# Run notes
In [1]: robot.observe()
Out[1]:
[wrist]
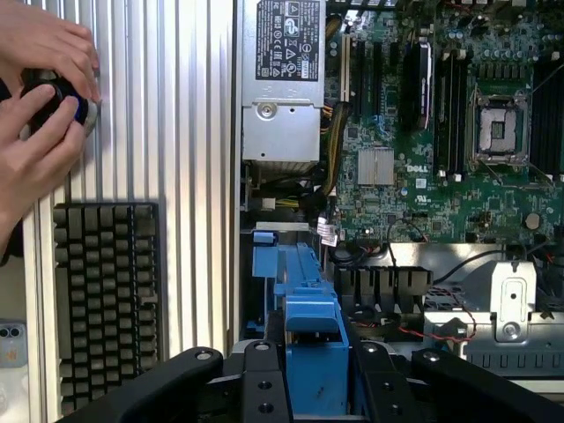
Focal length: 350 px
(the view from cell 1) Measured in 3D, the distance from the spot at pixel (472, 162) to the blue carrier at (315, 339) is 405 mm.
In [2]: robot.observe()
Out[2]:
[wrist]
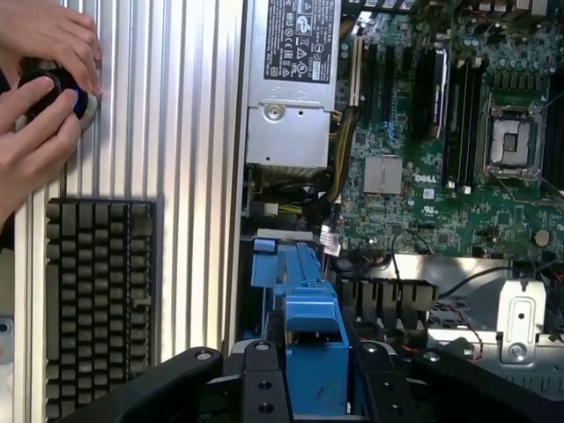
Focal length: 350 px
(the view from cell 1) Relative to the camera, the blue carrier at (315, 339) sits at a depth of 118 mm.
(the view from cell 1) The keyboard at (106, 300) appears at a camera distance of 422 mm.
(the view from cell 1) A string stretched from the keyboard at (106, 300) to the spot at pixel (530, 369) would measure 488 mm.
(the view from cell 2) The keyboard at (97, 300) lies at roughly 406 mm from the camera.
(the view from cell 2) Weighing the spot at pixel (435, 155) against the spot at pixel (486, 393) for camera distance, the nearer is the spot at pixel (486, 393).
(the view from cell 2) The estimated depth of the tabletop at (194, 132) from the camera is 433 mm.
